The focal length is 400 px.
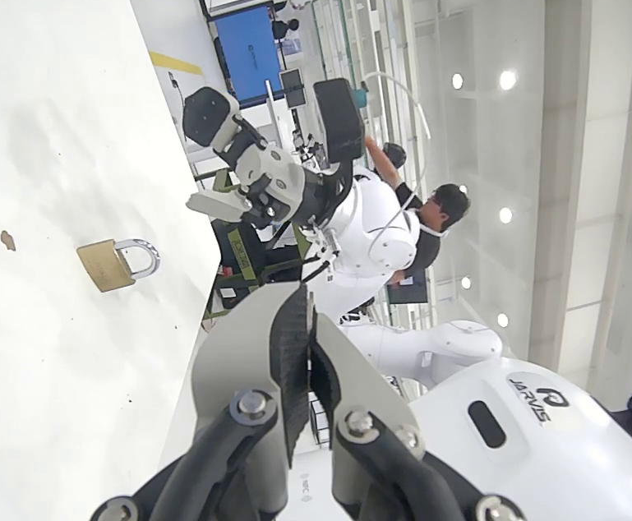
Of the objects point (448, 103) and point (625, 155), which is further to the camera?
point (448, 103)

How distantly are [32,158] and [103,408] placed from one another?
211mm

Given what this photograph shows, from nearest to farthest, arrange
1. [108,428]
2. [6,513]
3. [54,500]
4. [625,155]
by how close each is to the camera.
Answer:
[6,513] → [54,500] → [108,428] → [625,155]

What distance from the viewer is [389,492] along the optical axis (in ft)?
0.234

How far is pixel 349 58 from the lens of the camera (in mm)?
5574

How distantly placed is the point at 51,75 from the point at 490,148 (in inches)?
206.70

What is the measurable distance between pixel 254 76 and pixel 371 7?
5.832 ft

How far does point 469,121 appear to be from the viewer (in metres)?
5.271

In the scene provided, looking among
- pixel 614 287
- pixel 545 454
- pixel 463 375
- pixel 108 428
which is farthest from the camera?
pixel 614 287

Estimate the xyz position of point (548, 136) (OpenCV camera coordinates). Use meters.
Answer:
(2.307, -1.227, 4.002)

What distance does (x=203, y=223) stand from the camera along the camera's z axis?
79.5 centimetres

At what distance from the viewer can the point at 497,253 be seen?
16.787 feet

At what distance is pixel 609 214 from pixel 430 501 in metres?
4.446

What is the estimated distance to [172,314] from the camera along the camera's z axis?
0.518 meters

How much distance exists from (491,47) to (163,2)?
3.397 meters

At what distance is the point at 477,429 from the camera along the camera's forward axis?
419 millimetres

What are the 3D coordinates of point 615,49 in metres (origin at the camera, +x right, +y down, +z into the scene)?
(2.369, -1.674, 3.177)

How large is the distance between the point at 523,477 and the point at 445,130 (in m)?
5.807

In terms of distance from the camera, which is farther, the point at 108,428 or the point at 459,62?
the point at 459,62

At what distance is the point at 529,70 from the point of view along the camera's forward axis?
4.079 metres

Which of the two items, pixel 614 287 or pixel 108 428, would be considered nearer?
pixel 108 428

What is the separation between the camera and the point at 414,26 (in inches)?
211.06

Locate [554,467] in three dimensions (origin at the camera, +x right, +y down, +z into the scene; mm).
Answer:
(235, 200, 349)
